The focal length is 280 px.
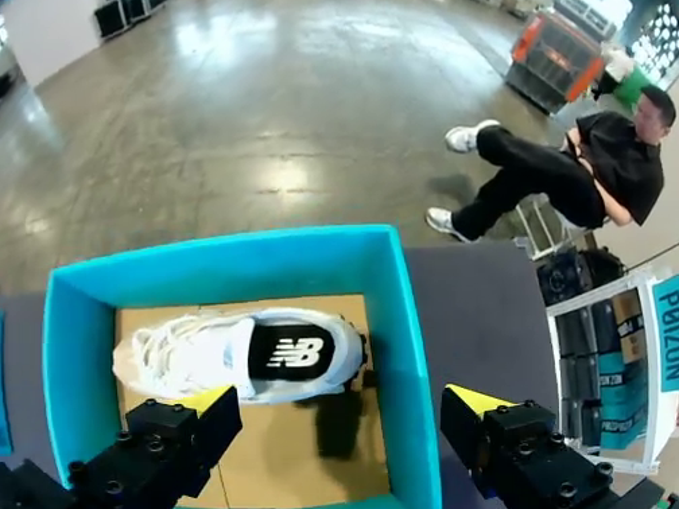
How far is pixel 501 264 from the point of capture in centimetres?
41.2

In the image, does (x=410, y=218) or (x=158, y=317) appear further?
(x=410, y=218)

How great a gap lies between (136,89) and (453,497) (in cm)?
305.4

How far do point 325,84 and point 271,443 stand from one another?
2124 mm

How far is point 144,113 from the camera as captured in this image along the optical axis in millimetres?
1570

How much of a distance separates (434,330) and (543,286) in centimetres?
127.9

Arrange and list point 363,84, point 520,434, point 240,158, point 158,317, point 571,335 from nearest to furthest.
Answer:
point 520,434
point 158,317
point 571,335
point 240,158
point 363,84

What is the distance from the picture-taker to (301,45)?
6.825 ft

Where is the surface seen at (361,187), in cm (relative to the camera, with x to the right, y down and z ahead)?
(11.2, -34.2, 142.1)

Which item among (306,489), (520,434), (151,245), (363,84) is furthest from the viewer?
(363,84)

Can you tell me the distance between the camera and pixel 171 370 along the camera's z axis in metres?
0.20

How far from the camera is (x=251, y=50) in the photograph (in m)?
1.99

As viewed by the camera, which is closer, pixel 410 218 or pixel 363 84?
pixel 410 218

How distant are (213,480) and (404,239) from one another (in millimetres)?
1234

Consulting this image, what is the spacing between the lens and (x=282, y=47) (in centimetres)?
203.8

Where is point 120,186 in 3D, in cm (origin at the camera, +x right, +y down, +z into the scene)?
(-130.0, -45.1, 129.2)

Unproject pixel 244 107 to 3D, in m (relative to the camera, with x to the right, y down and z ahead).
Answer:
(-0.619, -0.990, 1.624)

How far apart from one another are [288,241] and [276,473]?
0.881ft

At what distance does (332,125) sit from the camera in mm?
1604

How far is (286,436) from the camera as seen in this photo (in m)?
0.28

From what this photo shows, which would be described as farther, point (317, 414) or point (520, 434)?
point (317, 414)

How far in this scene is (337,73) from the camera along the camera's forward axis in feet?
6.21

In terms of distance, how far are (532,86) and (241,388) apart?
3.48 meters
